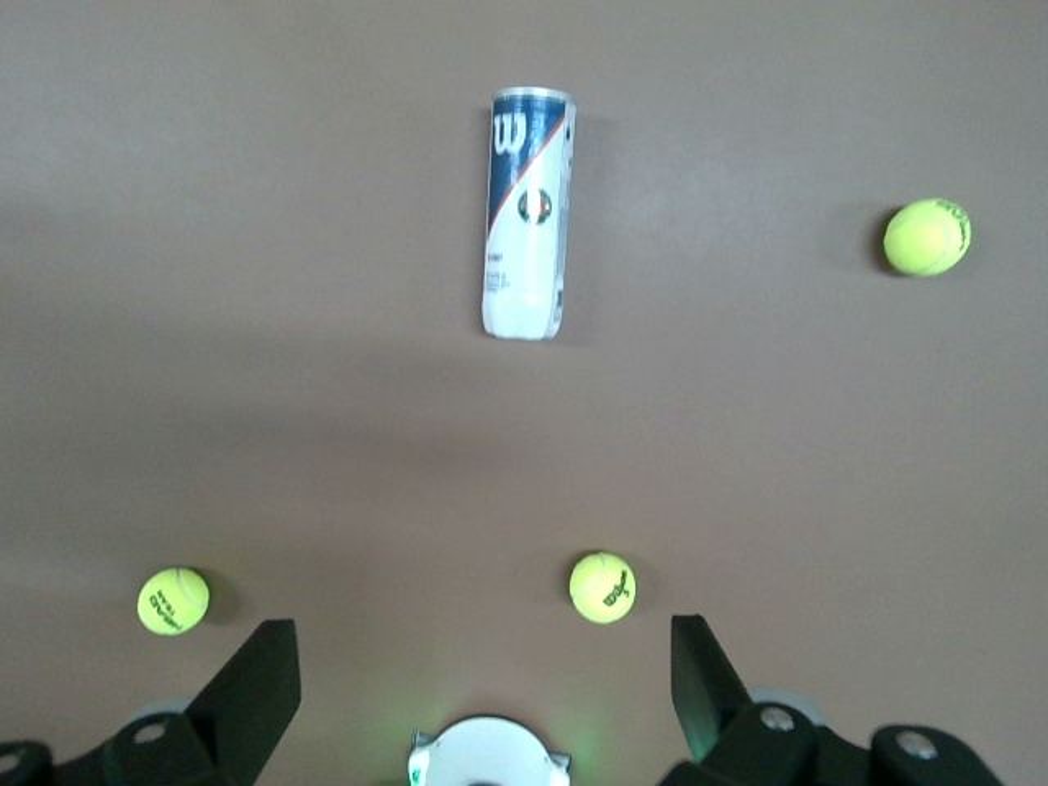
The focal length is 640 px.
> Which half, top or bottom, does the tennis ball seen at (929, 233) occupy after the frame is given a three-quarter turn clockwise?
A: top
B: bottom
A
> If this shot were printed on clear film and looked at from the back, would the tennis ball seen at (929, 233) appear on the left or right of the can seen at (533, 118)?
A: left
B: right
A
